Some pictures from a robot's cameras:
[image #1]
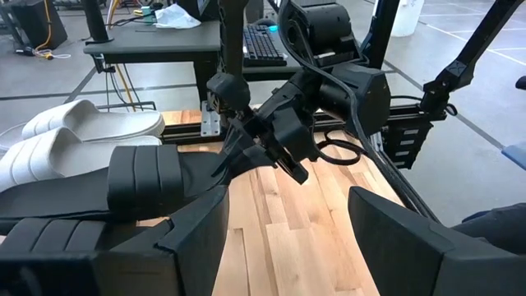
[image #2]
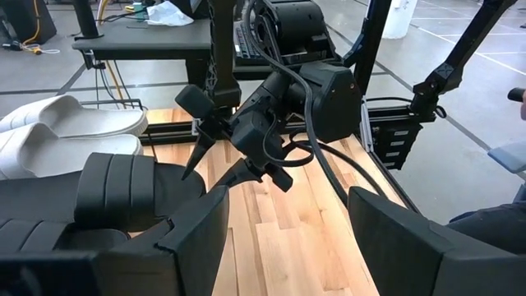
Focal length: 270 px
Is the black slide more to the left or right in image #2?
left
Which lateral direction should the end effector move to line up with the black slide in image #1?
left
